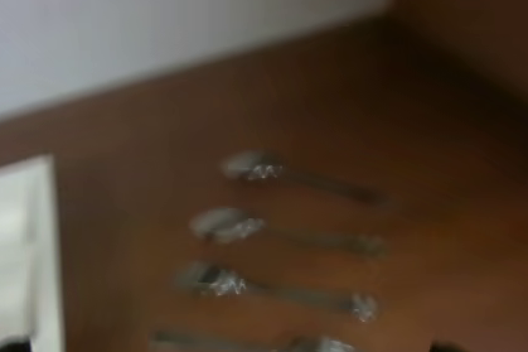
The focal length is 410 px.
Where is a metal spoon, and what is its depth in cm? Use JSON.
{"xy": [226, 225], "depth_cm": 42.7}
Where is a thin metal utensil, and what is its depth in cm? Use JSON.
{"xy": [209, 280], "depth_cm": 38.4}
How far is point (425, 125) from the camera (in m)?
0.500
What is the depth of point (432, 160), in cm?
45.8
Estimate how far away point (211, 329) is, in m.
0.353
